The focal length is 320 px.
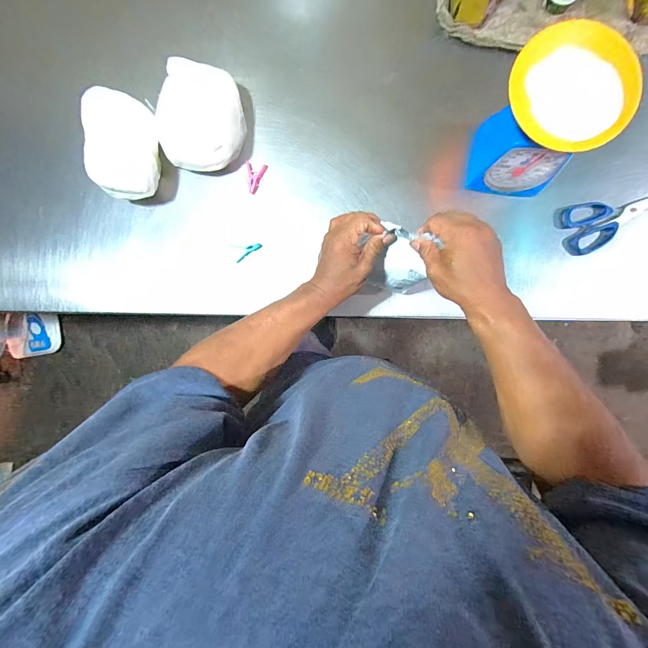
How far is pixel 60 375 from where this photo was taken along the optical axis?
1.609 meters

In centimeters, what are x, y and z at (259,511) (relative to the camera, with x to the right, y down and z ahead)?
(-3.5, 10.2, 17.0)

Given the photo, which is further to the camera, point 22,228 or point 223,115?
point 22,228

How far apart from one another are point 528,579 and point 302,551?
0.128 meters

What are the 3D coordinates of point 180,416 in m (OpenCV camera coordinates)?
(-0.118, 0.076, 0.258)

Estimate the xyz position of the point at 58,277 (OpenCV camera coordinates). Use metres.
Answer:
(-0.519, -0.089, 0.609)

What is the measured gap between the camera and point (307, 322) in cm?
40.8

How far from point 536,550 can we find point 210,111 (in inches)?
25.66

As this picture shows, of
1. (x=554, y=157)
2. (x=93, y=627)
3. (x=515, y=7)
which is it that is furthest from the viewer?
(x=515, y=7)

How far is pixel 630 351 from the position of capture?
1.350 meters

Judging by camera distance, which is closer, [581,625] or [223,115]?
[581,625]

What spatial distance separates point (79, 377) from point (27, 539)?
6.111 ft

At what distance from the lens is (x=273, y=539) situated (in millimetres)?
159

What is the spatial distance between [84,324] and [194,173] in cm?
122.5

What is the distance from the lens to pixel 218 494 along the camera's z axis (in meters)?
0.176

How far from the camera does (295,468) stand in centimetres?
20.1

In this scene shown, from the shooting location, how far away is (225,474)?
0.192m

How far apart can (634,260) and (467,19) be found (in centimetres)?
55.2

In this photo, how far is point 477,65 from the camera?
0.589m

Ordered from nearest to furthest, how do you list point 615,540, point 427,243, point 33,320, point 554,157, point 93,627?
point 93,627, point 615,540, point 427,243, point 554,157, point 33,320

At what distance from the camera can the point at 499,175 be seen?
1.724ft

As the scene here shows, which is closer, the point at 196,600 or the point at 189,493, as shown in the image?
the point at 196,600

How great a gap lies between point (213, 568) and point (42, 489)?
0.371ft
